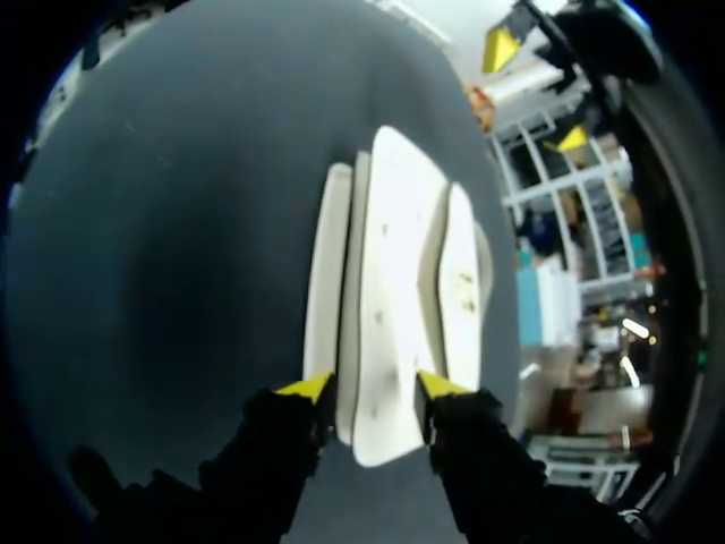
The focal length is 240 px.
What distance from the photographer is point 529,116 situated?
87.83 inches

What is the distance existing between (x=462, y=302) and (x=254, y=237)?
15.0cm

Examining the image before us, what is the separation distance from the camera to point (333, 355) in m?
0.14

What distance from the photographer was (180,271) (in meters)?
0.10

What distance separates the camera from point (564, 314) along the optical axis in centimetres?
118.2

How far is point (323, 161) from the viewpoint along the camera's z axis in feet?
0.58

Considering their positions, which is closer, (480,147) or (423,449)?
(423,449)

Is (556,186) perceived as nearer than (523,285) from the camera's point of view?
No

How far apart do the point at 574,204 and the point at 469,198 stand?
269.5 centimetres

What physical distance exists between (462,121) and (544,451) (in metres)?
3.50

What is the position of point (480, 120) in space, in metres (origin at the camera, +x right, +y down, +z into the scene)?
(1.380, -2.098, 2.393)

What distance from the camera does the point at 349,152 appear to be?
19.7 cm

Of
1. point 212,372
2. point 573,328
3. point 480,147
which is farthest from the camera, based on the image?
point 573,328

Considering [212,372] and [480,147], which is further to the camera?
[480,147]

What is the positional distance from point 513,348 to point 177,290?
1.480 ft

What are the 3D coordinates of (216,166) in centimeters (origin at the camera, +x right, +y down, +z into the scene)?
(-10.6, -7.9, 12.4)

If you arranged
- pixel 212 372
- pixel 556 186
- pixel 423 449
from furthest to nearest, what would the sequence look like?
1. pixel 556 186
2. pixel 423 449
3. pixel 212 372

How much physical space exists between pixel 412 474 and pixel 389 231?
0.750ft

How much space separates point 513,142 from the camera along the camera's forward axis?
2.81 meters

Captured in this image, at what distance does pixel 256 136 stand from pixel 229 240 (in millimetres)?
87

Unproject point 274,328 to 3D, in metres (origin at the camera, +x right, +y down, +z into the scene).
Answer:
(-0.061, 0.028, 0.138)

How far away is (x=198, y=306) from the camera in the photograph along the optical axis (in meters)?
0.11

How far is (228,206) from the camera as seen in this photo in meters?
0.13
